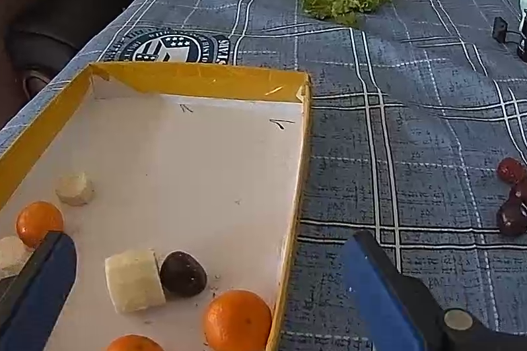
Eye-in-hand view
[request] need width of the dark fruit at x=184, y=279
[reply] 1 inch
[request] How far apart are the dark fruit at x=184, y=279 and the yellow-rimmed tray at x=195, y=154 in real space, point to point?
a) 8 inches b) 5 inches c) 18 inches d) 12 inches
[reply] b) 5 inches
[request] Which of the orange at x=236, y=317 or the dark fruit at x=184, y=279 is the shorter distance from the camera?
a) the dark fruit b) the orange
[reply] b) the orange
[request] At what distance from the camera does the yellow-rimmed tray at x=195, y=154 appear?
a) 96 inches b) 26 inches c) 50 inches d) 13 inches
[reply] d) 13 inches
